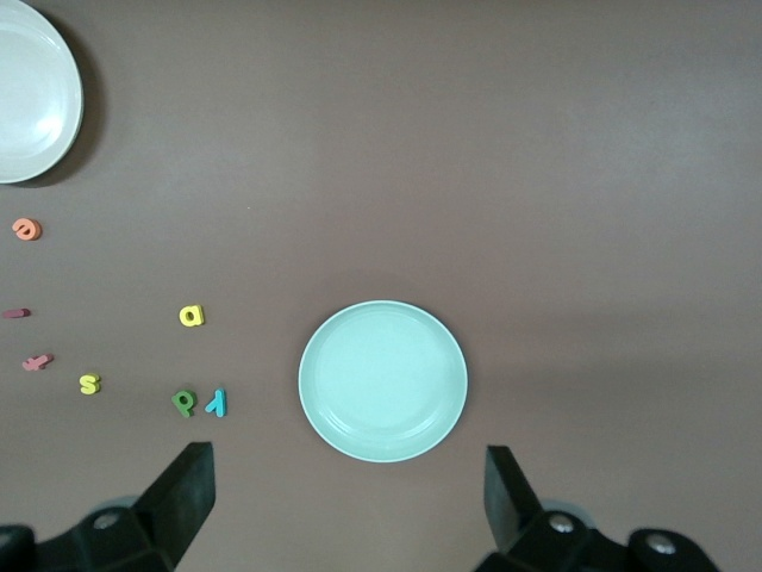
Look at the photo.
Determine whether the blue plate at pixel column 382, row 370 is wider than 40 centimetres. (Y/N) N
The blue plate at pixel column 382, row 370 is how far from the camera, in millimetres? 558
